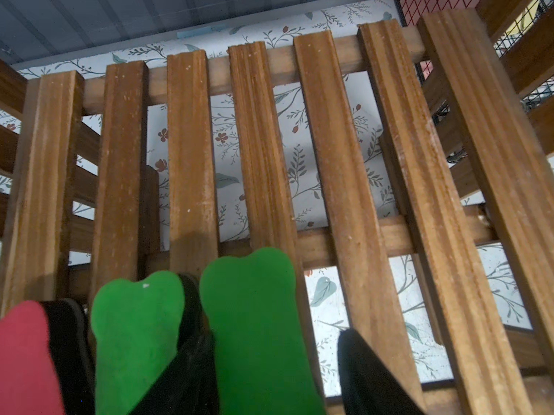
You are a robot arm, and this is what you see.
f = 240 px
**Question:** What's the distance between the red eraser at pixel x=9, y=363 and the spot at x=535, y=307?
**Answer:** approximately 8.5 in

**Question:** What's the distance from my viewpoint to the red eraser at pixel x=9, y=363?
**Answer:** approximately 3.6 in

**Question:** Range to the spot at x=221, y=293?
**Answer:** approximately 3.7 in

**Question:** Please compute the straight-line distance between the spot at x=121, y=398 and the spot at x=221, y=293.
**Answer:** approximately 1.9 in

